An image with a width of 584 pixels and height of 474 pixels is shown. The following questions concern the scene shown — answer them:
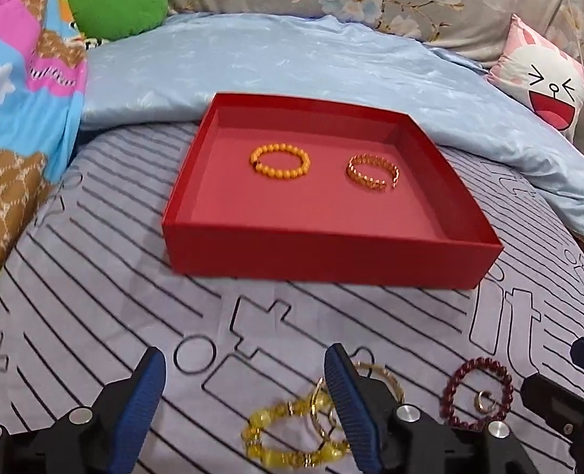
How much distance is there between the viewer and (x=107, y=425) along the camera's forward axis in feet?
0.203

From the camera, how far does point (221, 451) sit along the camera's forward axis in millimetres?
140

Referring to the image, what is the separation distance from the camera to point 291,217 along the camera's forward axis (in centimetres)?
27.4

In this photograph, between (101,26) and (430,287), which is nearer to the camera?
(430,287)

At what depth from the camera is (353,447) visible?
7.8 centimetres

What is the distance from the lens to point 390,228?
0.929ft

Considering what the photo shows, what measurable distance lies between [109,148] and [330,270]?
0.294m

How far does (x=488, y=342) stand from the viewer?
0.210 m

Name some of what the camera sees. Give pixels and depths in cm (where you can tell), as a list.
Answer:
- gold chain bangle (373, 173)
- tangled yellow crystal bracelet (290, 438)
- shallow red cardboard tray (327, 251): 20.0 cm
- orange bead bracelet (278, 161)

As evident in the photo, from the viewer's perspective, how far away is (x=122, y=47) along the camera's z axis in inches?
23.77

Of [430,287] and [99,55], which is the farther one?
[99,55]

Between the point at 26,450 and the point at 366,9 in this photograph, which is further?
the point at 366,9

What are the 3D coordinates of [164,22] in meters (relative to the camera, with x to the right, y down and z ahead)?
(-0.367, -0.693, 0.816)

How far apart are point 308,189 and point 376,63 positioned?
0.523 metres

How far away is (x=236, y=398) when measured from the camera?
16.3 cm

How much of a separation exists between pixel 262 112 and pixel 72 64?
1.260ft

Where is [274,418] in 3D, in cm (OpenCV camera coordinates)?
(-0.7, 9.7, 15.7)

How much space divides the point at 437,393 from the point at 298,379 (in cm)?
9.3
